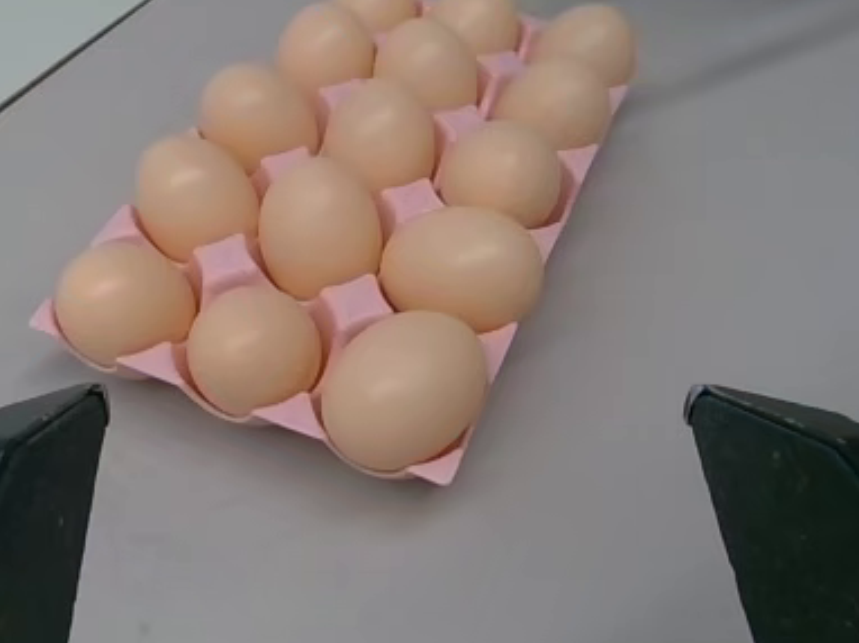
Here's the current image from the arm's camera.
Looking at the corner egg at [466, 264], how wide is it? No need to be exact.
It's about 5 centimeters across.
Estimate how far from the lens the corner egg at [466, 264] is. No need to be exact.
The depth is 25 centimeters.
